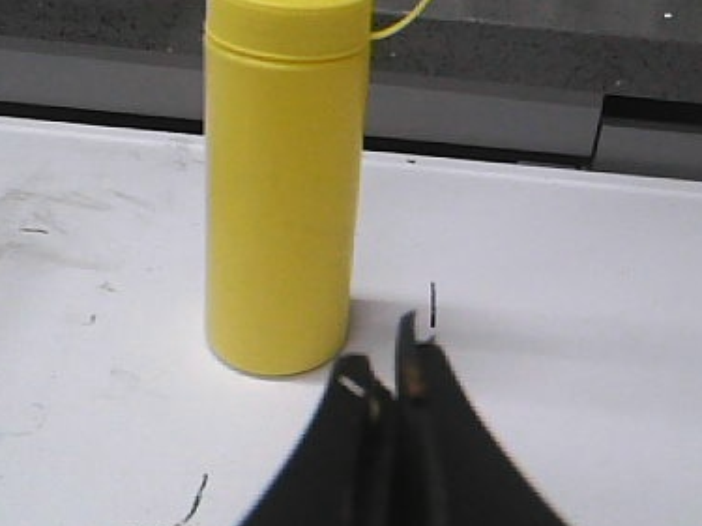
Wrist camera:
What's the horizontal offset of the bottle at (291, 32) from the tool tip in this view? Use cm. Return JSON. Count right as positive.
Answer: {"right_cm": -3.4}
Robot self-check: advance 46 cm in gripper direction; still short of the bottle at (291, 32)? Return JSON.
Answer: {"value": false}
